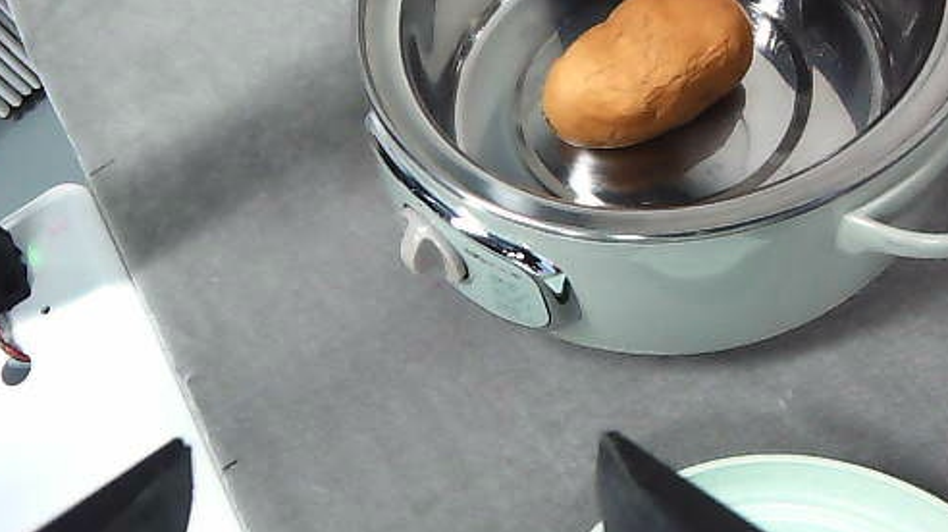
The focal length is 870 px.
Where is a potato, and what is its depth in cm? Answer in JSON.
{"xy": [642, 74], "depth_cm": 36.0}
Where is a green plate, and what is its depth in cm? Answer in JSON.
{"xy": [862, 523], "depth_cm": 34.6}
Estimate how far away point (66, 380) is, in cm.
49.5
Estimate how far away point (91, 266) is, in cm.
52.5
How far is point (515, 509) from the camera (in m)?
0.397
